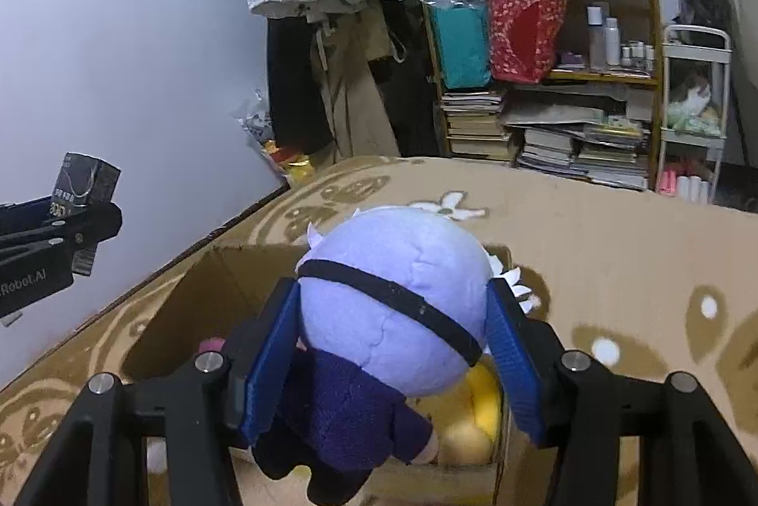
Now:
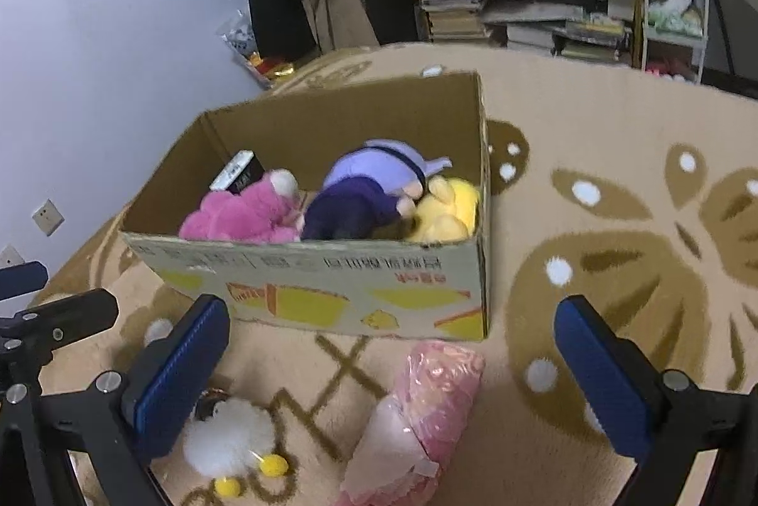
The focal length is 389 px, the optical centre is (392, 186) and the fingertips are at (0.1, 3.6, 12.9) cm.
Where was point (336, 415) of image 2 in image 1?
out of view
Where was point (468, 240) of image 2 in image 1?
[488, 463]
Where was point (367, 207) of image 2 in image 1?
[383, 409]
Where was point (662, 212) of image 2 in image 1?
[680, 367]
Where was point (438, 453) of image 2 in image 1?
out of view
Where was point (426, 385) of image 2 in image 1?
out of view
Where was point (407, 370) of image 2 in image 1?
out of view
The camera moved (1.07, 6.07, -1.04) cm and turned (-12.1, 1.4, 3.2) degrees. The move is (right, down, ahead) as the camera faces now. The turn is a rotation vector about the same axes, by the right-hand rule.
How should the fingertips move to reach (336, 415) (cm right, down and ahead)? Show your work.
In image 1: out of view, so can't triangulate
Depth by eye ≈ 21.2 cm
Right of the camera ≈ -3.5 cm
Down from the camera ≈ 14.4 cm
From the fingertips = (right, down, depth) - fingertips = (-3.5, 14.4, 21.2) - (0.1, 3.6, 12.9) = (-3.6, 10.8, 8.3) cm
Between the fingers? no
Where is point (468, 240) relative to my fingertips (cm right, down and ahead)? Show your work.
In image 1: (488, 463)
Lens distortion: too large to triangulate
Depth by eye ≈ 15.7 cm
Right of the camera = (x - centre x) × depth / focal length = (468 - 392) × 15.7 / 389 = 3.1 cm
Down from the camera = (y - centre y) × depth / focal length = (240 - 186) × 15.7 / 389 = 2.2 cm
From the fingertips = (right, down, depth) - fingertips = (3.1, 2.2, 15.7) - (0.1, 3.6, 12.9) = (3.0, -1.4, 2.8) cm
Between the fingers? no
